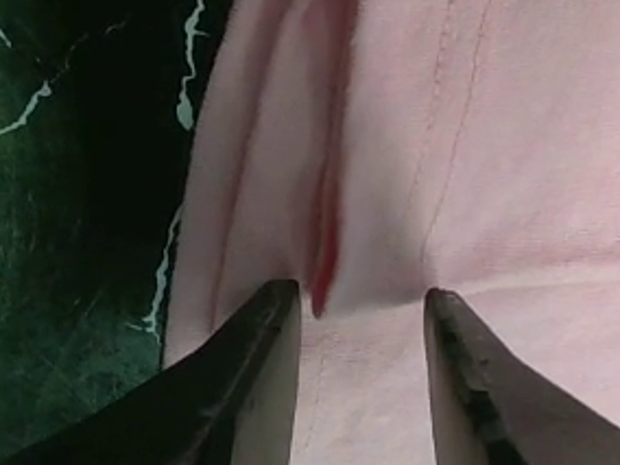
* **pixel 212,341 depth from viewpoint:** 5 inches
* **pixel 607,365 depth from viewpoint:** 7 inches
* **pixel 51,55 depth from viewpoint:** 5 inches
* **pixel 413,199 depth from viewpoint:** 6 inches
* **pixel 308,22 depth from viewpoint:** 5 inches
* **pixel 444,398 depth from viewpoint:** 5 inches
